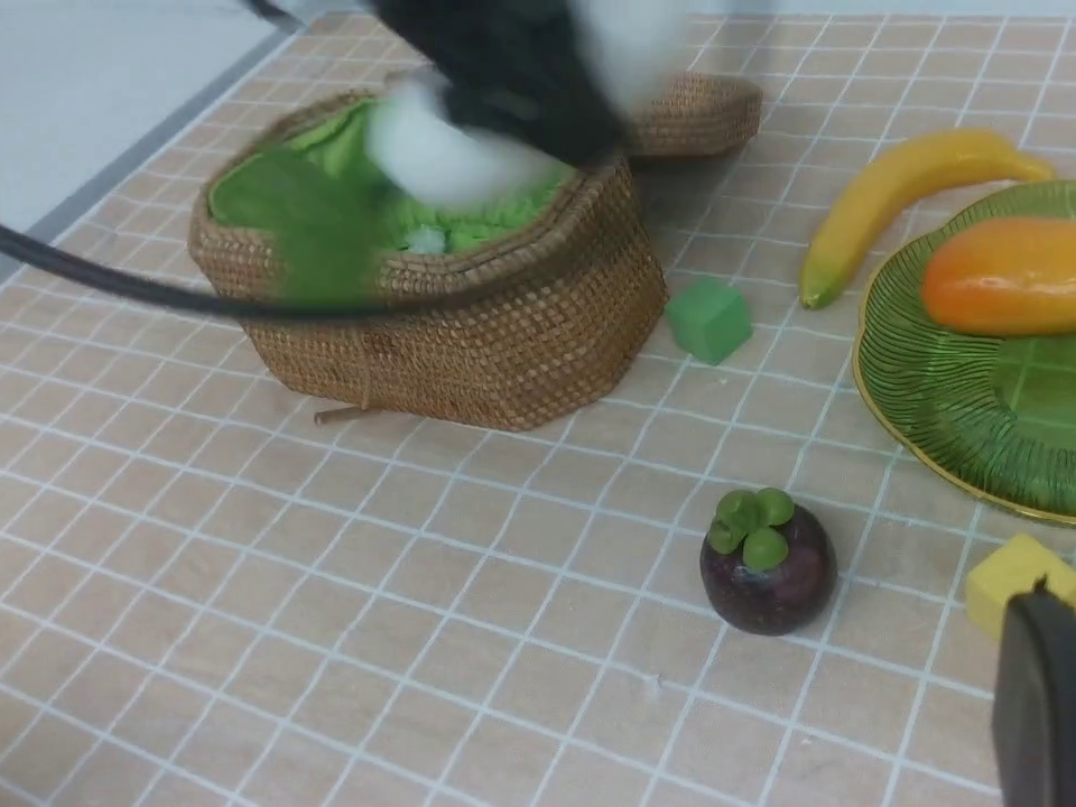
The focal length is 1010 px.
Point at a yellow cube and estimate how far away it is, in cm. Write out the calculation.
Location: (1021, 571)
Edge pixels: (965, 601), (1074, 567)
Apparent size = √((1074 − 965)² + (601 − 567)²) = 114 px
Actual size ≈ 4.8 cm
Distance = focal length × actual size ÷ apparent size = 1010 × 4.8 ÷ 114 = 42.5 cm
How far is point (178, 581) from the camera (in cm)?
58.8
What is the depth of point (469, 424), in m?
0.622
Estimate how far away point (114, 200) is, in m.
0.930
